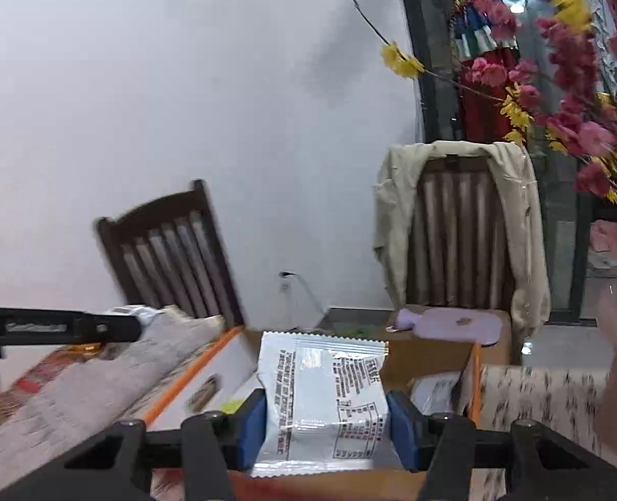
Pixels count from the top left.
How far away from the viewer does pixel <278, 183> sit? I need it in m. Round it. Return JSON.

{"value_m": 1.59}

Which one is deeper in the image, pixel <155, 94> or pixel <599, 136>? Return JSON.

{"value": "pixel <155, 94>"}

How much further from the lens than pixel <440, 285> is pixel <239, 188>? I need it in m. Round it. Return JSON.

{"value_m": 0.18}

